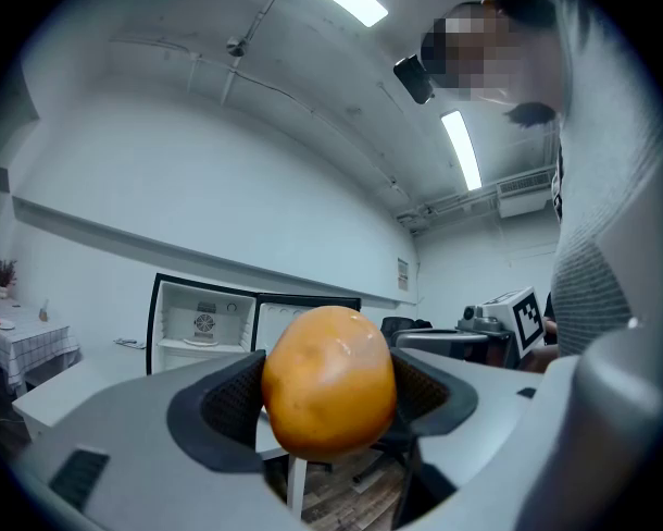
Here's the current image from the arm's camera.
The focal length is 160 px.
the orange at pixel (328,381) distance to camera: 72mm.
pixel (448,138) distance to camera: 1439mm.
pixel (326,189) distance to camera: 1826mm.
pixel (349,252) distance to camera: 1897mm.
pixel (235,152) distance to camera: 1183mm.
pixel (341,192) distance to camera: 1992mm.
